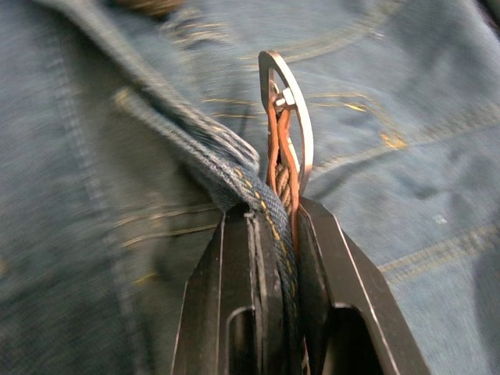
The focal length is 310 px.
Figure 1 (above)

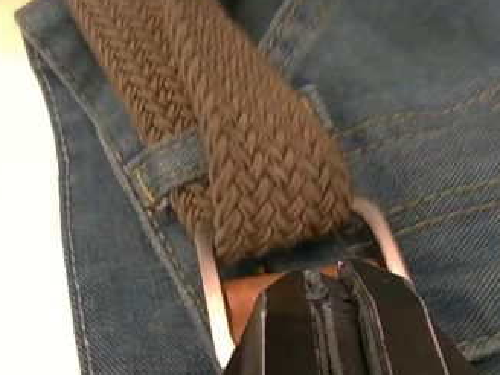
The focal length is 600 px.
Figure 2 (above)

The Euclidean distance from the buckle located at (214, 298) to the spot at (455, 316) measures 2 in.
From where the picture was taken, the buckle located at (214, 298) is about 4 in away.
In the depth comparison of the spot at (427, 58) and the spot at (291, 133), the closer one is the spot at (291, 133).
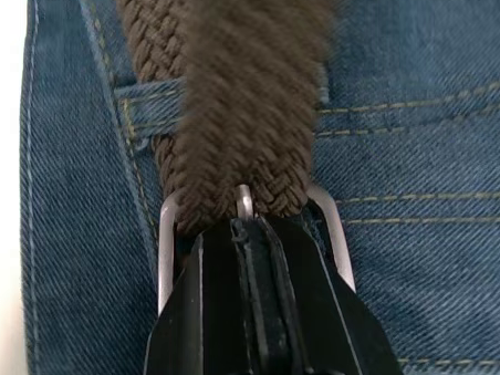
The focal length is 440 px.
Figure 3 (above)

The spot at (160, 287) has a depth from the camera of 3 in.
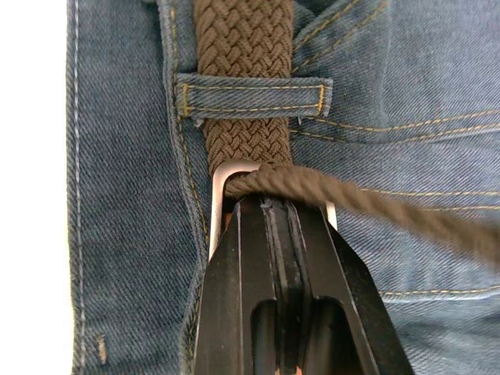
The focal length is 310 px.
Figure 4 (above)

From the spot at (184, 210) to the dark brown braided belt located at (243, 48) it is 2 in.
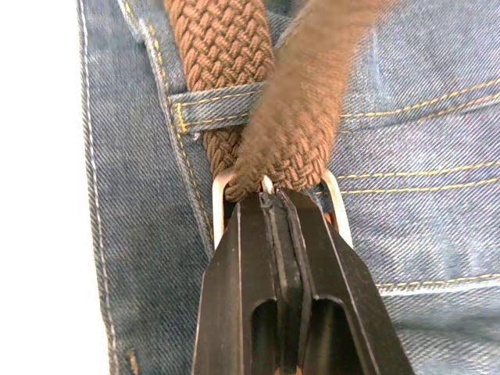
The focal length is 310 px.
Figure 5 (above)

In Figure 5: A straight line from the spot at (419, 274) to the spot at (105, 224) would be 4 in long.
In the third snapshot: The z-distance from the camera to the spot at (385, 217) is 4 in.
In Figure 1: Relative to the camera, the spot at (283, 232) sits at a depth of 3 in.
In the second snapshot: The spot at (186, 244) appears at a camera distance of 5 in.
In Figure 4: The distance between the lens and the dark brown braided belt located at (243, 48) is 4 in.
